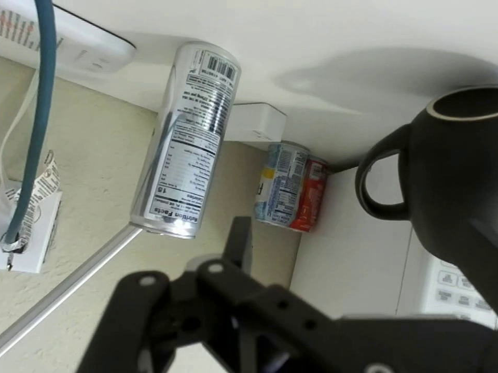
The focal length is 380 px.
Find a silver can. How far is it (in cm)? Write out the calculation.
Pixel: (201, 88)
Edge pixels: (161, 233), (211, 45)
Size in pixels = √((211 - 161)² + (233 - 45)²) = 195 px
Physical size ≈ 15.1 cm
Distance from the camera = focal length × physical size / size in pixels = 380 × 15.1 / 195 = 29.4 cm
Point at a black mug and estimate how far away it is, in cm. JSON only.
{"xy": [478, 146], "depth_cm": 22.1}
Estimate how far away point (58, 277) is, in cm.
51.8
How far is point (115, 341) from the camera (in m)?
0.086
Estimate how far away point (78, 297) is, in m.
0.528
